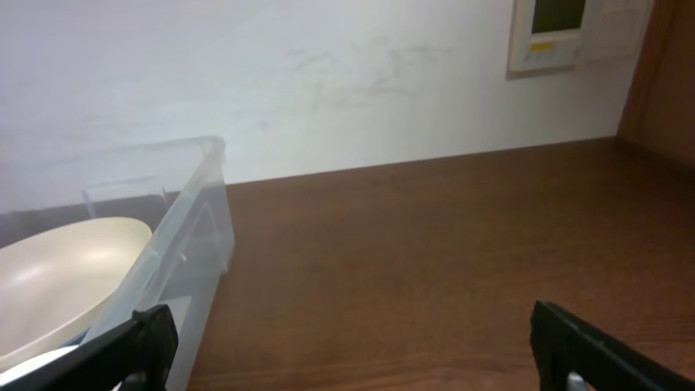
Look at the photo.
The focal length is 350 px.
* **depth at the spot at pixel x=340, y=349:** 30.3 centimetres
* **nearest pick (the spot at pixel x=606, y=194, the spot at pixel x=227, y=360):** The spot at pixel x=227, y=360
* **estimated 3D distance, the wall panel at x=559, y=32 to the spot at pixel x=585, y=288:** 41.1 centimetres
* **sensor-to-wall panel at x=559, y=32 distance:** 54.0 centimetres
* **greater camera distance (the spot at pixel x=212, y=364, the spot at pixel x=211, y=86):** The spot at pixel x=211, y=86
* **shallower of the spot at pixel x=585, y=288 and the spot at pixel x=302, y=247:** The spot at pixel x=585, y=288
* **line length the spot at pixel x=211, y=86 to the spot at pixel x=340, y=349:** 44.3 centimetres
